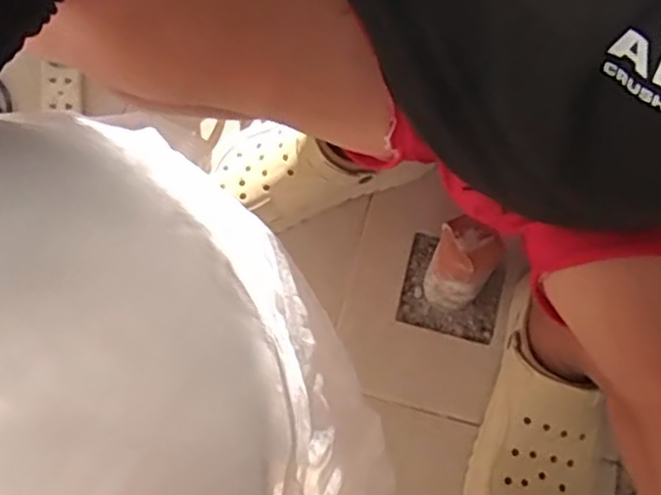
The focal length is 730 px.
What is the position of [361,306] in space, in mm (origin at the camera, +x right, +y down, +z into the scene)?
(33, 61, 757)

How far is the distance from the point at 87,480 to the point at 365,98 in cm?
32.3

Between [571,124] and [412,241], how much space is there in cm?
48.9

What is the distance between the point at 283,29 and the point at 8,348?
275 mm

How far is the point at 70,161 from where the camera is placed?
332mm

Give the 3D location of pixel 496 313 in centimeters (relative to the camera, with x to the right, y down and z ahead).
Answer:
(17.5, 6.9, 76.5)

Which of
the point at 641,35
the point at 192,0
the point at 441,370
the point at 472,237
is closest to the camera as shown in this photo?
the point at 641,35

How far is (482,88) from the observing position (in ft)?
1.076

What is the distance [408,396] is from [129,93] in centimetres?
41.1

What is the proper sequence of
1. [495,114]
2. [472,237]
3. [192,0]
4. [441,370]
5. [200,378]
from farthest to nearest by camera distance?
[441,370] → [472,237] → [192,0] → [495,114] → [200,378]

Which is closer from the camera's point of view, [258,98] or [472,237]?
[258,98]

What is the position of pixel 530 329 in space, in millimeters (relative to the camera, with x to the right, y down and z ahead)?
(188, 77, 685)

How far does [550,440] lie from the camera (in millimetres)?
654

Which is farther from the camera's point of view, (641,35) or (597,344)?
(597,344)

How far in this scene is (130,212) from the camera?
1.041 feet

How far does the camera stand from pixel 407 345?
0.751 m

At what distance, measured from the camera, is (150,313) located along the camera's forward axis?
29.6 centimetres

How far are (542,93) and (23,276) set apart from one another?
0.730ft

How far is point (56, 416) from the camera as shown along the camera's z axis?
28.2 cm

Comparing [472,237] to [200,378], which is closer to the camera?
[200,378]

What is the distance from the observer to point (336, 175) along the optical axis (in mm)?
743

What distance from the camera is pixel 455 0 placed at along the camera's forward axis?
28.5 cm

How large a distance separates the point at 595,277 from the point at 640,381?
0.297 feet
